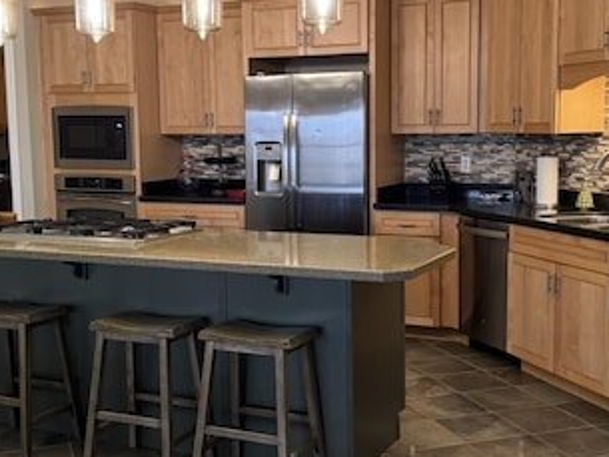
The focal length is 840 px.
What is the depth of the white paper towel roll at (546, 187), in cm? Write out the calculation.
Edge pixels: (547, 155), (545, 212)
Actual size ≈ 33.5 cm
Apparent size = sqrt((547 - 545)^2 + (212 - 155)^2) = 57 px
Distance from the camera = focal length * actual size / apparent size = 840 * 33.5 / 57 = 493.7 cm
